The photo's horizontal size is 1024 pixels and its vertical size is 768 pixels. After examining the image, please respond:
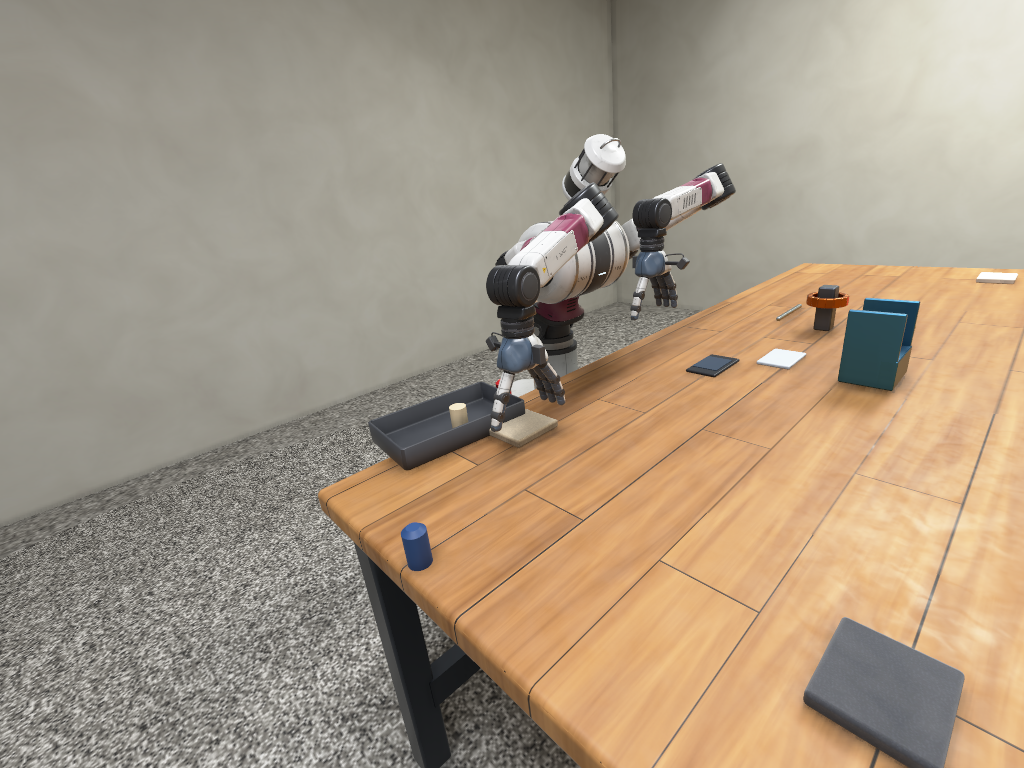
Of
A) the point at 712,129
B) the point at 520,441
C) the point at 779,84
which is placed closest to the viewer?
the point at 520,441

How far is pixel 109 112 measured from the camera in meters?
2.333

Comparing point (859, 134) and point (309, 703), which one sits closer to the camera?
point (309, 703)

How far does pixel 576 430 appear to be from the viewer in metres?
1.012

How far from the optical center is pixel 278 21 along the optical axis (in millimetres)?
2721

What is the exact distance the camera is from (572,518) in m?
0.747

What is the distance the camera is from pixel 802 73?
140.21 inches

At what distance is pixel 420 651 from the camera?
3.412 feet

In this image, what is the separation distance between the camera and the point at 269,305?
2999mm

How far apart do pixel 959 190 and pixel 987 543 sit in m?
3.750

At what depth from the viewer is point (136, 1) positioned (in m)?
2.316

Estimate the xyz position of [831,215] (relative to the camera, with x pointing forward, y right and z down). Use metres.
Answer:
(3.713, 2.467, -1.301)

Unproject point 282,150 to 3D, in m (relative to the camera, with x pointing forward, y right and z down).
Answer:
(2.869, -1.369, -1.393)

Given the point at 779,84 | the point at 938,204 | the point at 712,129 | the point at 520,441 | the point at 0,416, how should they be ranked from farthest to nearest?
the point at 712,129, the point at 779,84, the point at 938,204, the point at 0,416, the point at 520,441

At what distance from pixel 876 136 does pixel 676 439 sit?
378.6 cm

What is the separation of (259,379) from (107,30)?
1842mm

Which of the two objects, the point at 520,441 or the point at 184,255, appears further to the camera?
the point at 184,255

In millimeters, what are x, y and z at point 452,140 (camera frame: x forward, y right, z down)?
(3620, -448, -1833)

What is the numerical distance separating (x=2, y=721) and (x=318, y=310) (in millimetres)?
2340

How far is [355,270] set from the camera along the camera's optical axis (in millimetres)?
3324

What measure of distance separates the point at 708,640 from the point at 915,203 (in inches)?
161.88

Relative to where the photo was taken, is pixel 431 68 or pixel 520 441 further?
pixel 431 68

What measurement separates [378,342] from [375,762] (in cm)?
274.6
